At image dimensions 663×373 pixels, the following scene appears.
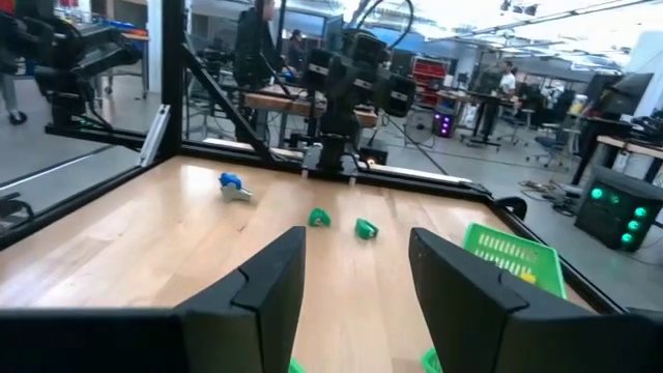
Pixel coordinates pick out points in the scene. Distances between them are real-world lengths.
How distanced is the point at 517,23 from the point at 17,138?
5.963m

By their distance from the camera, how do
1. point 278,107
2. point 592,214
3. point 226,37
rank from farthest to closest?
point 592,214 → point 226,37 → point 278,107

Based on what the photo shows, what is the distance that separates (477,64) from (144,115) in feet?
14.475

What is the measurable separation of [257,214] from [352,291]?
216mm

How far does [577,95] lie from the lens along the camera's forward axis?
447.0 cm

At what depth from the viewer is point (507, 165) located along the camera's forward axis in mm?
4353

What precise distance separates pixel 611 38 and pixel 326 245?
5.692 metres

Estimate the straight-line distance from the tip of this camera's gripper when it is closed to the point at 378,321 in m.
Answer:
0.274

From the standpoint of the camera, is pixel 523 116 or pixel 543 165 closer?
pixel 543 165

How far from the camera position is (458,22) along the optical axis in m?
4.668

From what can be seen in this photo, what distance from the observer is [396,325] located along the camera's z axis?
0.348 metres

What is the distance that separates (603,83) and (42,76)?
177.17 inches

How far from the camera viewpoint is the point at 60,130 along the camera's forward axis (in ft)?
2.458

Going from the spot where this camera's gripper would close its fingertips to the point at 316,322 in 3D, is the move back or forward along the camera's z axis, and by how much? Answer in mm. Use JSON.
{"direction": "forward", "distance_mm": 226}

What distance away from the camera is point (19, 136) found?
3118 millimetres

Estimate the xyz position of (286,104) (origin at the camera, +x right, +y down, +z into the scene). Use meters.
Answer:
(-0.256, -0.481, 1.969)

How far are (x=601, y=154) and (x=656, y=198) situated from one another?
3.421 feet

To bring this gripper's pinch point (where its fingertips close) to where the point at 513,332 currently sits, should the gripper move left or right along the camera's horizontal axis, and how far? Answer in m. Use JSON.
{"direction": "right", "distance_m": 0.021}

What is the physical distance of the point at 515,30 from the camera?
4.669 m

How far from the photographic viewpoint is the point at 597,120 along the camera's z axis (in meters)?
3.266

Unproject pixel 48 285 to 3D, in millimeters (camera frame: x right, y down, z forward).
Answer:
(-274, 97, 324)

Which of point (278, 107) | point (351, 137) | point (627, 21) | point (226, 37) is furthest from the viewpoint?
point (627, 21)

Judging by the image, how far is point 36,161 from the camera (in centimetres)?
267.1

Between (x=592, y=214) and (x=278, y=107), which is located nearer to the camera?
(x=278, y=107)

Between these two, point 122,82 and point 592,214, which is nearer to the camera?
point 592,214

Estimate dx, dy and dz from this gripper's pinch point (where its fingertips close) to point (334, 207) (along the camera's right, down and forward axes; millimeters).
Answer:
(-3, 21, 505)

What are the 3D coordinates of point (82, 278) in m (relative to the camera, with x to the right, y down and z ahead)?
(-0.253, 0.094, 0.340)
